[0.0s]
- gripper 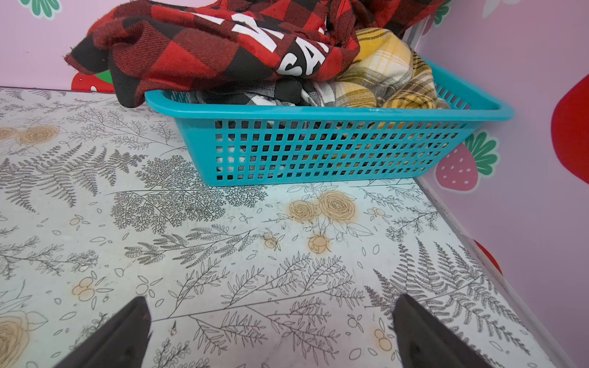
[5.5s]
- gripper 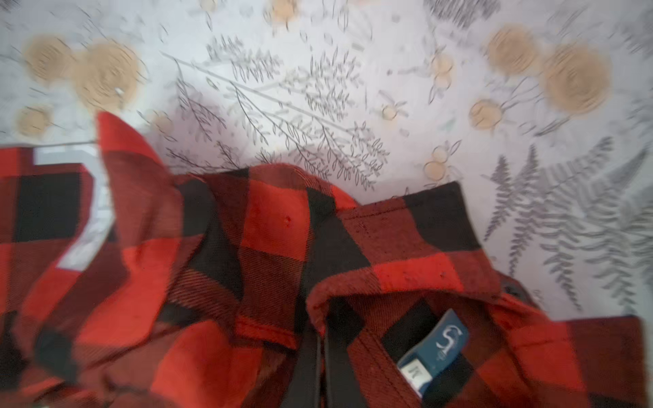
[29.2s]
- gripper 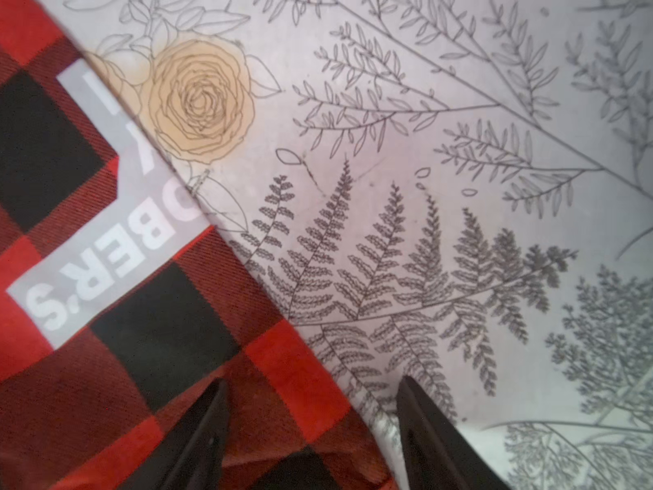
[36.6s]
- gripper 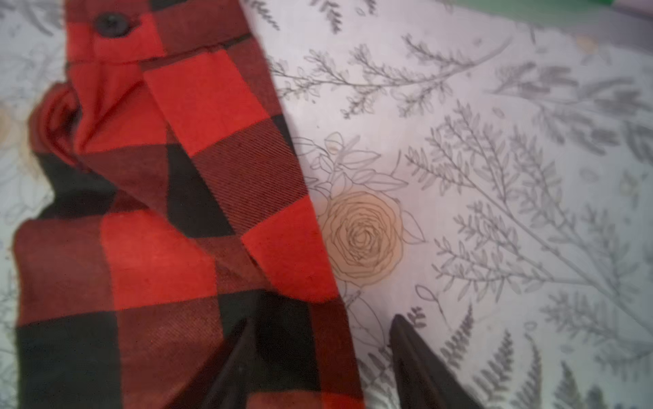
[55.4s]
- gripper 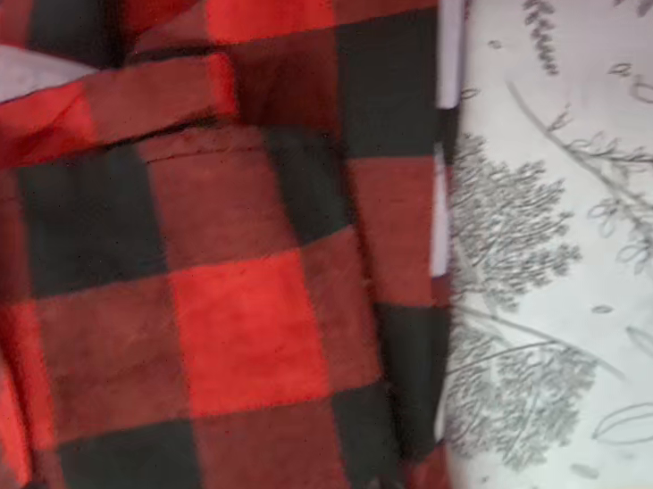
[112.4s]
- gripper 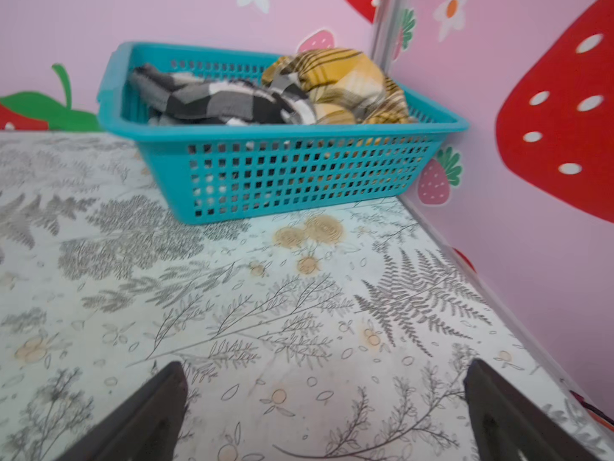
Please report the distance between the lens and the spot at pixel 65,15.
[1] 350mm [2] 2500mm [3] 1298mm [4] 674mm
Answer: 1
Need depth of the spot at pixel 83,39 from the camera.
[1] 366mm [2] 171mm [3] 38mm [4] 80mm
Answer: 1
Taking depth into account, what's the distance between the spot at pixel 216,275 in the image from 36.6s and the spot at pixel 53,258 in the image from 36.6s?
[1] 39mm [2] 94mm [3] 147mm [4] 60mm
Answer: 4
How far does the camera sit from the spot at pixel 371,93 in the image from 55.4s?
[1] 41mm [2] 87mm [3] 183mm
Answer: 3
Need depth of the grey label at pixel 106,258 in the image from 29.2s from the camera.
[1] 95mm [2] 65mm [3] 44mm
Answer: 1
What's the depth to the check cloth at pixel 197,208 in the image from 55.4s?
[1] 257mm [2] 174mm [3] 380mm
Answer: 2
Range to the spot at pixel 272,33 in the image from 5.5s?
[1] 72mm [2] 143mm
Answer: 2
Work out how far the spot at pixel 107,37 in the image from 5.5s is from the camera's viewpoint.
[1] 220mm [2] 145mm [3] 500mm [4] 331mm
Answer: 2
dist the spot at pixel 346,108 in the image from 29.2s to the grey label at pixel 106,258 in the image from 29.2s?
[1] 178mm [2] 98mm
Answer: 2
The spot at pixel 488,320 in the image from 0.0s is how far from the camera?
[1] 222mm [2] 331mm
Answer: 1
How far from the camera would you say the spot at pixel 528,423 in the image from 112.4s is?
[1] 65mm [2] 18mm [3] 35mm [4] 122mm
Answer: 1
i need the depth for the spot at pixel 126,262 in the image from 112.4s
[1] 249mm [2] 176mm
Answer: 1
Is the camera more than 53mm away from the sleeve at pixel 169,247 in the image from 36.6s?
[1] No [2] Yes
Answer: 2
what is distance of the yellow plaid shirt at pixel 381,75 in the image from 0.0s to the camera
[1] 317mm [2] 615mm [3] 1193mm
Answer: 1
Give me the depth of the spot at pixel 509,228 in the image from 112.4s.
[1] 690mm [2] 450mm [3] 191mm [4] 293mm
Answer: 4
